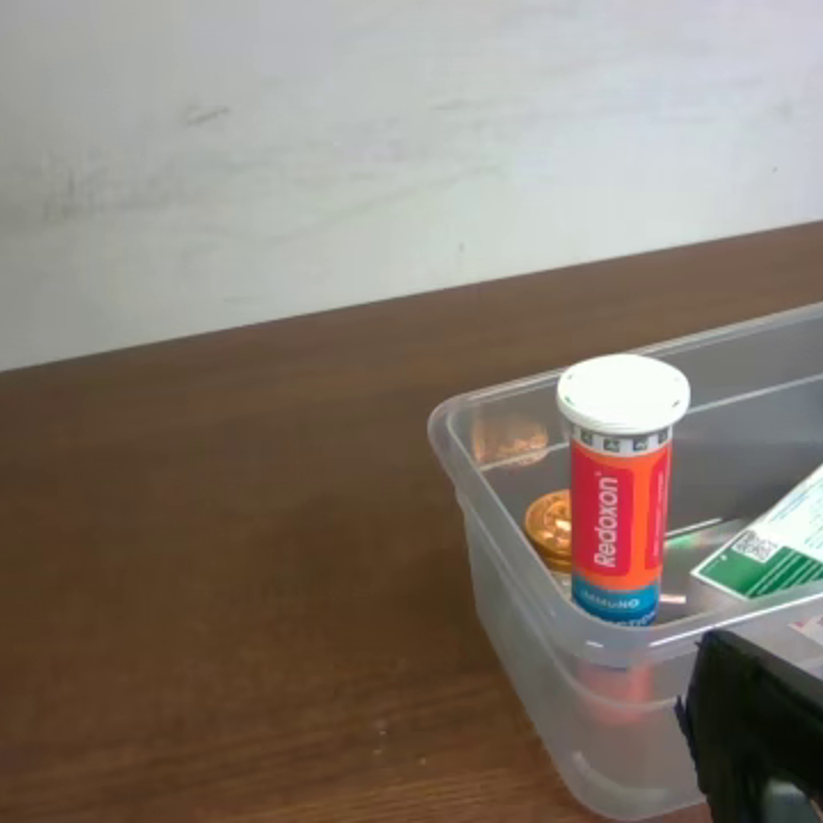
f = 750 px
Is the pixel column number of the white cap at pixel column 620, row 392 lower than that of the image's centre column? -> no
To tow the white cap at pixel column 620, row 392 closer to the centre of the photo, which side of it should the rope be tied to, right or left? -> left
